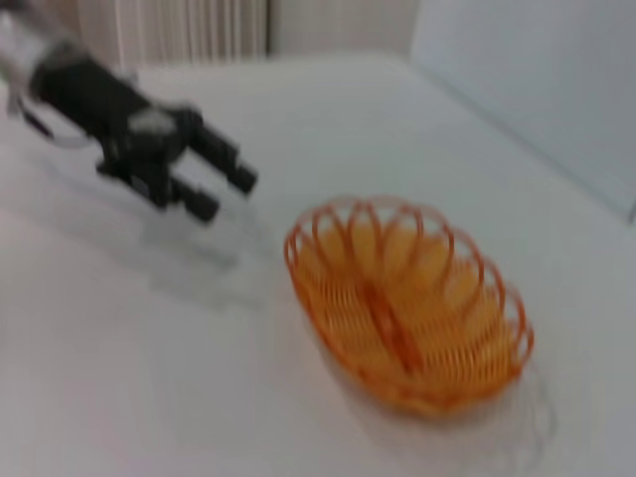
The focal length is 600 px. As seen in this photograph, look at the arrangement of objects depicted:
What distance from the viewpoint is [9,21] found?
367 millimetres

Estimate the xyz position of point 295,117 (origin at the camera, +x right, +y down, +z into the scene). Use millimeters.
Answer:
(-30, -125, 618)

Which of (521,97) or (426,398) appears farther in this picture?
(521,97)

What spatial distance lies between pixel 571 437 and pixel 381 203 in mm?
235

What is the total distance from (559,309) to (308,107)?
34.7cm

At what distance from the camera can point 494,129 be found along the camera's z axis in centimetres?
63.4

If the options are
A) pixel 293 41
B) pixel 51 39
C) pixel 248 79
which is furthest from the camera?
pixel 293 41

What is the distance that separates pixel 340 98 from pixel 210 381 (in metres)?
0.41

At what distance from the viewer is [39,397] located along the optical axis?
0.32m

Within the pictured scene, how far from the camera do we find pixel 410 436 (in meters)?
0.32

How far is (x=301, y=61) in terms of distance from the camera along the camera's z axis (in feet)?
2.46

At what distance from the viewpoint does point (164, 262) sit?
0.41 metres

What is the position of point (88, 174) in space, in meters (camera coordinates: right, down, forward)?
(-0.193, -0.054, 0.498)

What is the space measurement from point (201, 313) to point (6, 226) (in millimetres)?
169

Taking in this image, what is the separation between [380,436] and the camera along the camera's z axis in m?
0.31

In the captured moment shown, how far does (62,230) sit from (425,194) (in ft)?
0.94

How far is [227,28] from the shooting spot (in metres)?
1.58

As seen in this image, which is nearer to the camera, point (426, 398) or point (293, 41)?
point (426, 398)

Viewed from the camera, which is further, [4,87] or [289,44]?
[289,44]

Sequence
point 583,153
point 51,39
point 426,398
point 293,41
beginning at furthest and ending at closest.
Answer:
point 293,41 > point 583,153 > point 51,39 > point 426,398

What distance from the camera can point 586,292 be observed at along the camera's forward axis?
0.43 meters

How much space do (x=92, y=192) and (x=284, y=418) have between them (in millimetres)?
263

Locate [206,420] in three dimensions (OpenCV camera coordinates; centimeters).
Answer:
(-6.1, 9.4, 31.3)
